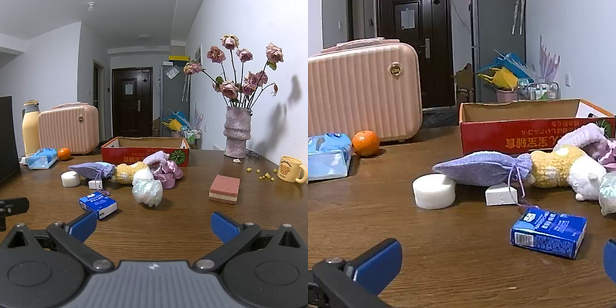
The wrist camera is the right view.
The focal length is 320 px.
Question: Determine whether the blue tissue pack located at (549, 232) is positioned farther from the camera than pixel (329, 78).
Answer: No.

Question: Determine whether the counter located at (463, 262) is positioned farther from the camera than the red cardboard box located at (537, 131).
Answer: No.

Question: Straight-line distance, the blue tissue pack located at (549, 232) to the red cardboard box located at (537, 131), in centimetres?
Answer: It's about 32.8 centimetres.

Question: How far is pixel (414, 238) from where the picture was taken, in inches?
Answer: I'd estimate 14.8 inches.

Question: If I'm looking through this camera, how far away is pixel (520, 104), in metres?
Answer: Pixel (520, 104) sits about 0.817 metres away.

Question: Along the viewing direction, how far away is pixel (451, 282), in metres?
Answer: Estimated at 0.295 metres.

